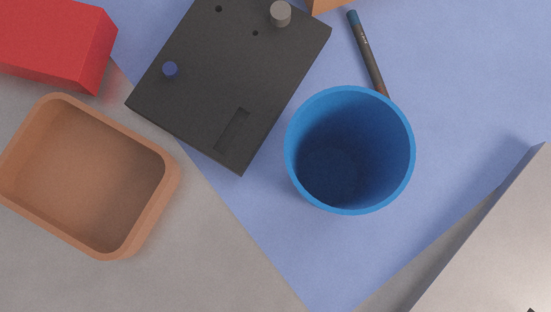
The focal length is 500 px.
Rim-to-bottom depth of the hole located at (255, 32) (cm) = 0.4
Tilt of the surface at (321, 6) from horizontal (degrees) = 90
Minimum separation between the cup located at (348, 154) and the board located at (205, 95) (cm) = 2.9
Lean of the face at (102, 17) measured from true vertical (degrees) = 1
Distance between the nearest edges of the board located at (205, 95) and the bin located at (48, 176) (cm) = 1.3
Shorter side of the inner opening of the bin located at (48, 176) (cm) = 7.9
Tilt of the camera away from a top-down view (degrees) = 10
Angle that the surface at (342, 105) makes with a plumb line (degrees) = 5
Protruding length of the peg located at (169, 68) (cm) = 0.8
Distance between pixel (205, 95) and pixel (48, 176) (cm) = 13.3
